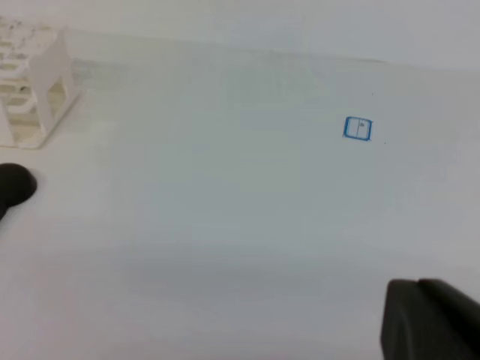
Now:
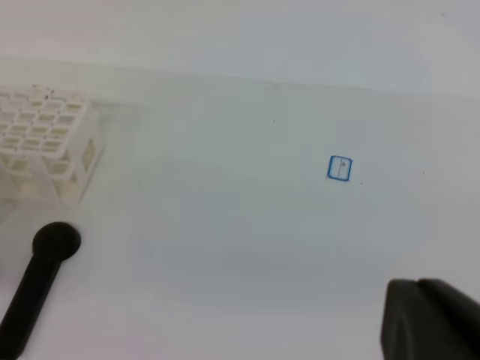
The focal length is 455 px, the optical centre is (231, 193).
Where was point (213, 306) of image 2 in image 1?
[204, 263]
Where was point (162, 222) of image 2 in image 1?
[142, 172]
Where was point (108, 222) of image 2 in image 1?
[74, 169]
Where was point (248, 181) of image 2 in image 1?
[250, 136]
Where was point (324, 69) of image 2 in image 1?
[334, 36]
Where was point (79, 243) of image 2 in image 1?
[34, 189]
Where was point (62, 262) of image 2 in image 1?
[9, 208]
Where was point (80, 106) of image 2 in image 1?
[50, 36]
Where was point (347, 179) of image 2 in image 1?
[368, 138]
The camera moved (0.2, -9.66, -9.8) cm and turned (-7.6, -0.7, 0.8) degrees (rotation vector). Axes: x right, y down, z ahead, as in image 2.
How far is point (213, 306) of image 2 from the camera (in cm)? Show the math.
In image 1: (204, 263)
Lens distortion: small
Corrected for the turn = (204, 263) rotated by (7.6, 0.7, -0.8) degrees = (210, 202)
Parallax in y = 202 − 306 = -104 px
Pixels from centre = 202 − 193 = 9 px
Depth = (focal length × move down − pixels from centre × move ahead) / parallax = (455 × (-9.66) − 9 × (-9.8)) / (-104) = (-4395.3 − (-88.2)) / (-104) = -4307.1 / (-104) = 41.4 cm
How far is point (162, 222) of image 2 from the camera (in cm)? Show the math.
In image 1: (142, 172)
Lens distortion: small
Corrected for the turn = (142, 172) rotated by (7.6, 0.7, -0.8) degrees = (146, 112)
Parallax in y = 112 − 222 = -110 px
Pixels from centre = 112 − 193 = -81 px
Depth = (focal length × move down − pixels from centre × move ahead) / parallax = (455 × (-9.66) − (-81) × (-9.8)) / (-110) = (-4395.3 − 793.8) / (-110) = -5189.1 / (-110) = 47.2 cm
